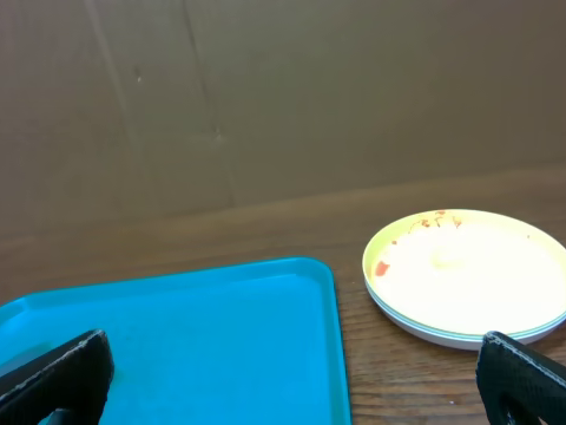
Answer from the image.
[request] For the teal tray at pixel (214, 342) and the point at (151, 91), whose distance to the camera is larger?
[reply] The point at (151, 91) is deeper.
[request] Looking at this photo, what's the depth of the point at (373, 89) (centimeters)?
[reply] Depth: 55.0cm.
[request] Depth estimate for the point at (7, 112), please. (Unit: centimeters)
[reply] Depth: 62.8cm.
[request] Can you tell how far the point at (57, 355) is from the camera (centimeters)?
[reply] Looks like 7.8cm.
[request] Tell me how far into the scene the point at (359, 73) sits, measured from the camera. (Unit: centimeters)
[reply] I'd say 54.4cm.
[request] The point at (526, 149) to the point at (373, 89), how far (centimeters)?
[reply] Best guess: 25.0cm.
